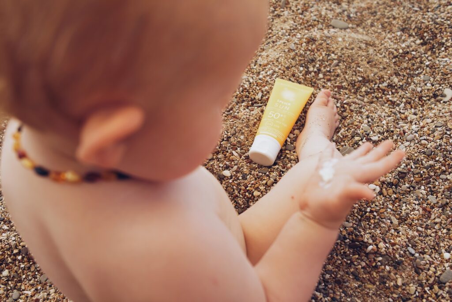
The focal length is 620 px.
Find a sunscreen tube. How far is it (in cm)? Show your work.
Position in the image: (278, 120)
Edge pixels: (257, 163), (296, 84)
Span in pixels = sqrt((296 - 257)^2 + (163 - 84)^2) = 88 px
Physical span ≈ 12.2 cm
Depth = focal length * physical span / span in pixels = 620 * 12.2 / 88 = 86.0 cm
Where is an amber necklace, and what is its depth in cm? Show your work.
Position in the image: (61, 174)
Edge pixels: (14, 151), (128, 178)
Span in pixels = sqrt((128 - 14)^2 + (178 - 151)^2) = 117 px
Physical span ≈ 10.4 cm
Depth = focal length * physical span / span in pixels = 620 * 10.4 / 117 = 55.1 cm
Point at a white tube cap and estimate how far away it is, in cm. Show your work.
Position in the image: (264, 150)
Edge pixels: (256, 163), (272, 137)
Span in pixels = sqrt((272 - 256)^2 + (163 - 137)^2) = 31 px
Physical span ≈ 4.1 cm
Depth = focal length * physical span / span in pixels = 620 * 4.1 / 31 = 82.0 cm
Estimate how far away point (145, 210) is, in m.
0.56
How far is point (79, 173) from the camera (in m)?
0.55
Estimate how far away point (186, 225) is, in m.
0.57
